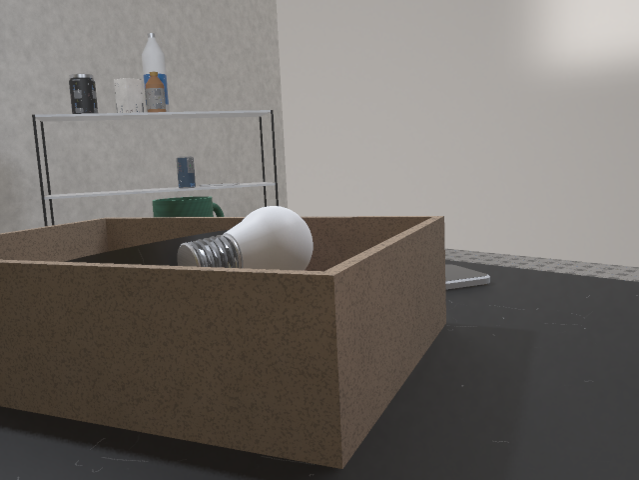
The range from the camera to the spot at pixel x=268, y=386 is 8.9 in.
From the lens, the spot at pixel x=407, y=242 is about 11.9 in away.
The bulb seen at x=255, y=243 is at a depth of 12.2 in.
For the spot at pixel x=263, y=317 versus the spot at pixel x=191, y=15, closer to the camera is the spot at pixel x=263, y=317.
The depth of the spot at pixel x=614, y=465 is 8.3 in.
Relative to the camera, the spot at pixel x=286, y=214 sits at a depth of 12.7 in.
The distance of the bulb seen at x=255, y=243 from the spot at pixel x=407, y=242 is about 3.2 in.
